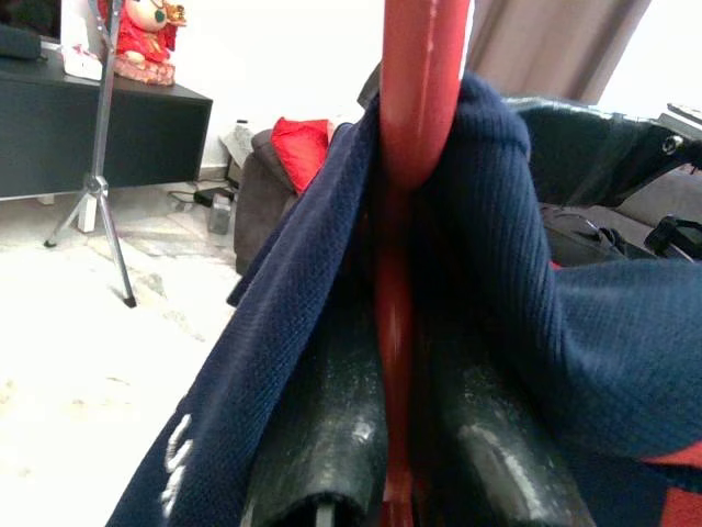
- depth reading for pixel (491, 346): 6.3 cm
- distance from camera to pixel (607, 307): 6.6 cm
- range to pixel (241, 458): 5.6 cm
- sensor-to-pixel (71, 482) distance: 79.7 cm
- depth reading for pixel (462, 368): 6.0 cm
